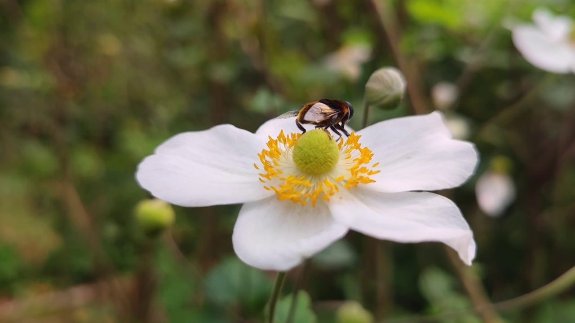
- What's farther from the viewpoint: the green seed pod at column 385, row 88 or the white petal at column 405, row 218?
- The green seed pod
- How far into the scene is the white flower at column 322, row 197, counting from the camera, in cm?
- 11.3 cm
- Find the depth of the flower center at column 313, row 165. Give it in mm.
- 120 mm
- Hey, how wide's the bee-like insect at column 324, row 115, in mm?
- 5 mm
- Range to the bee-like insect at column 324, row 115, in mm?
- 110 mm
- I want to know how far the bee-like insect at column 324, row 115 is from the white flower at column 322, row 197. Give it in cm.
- 1.5 cm
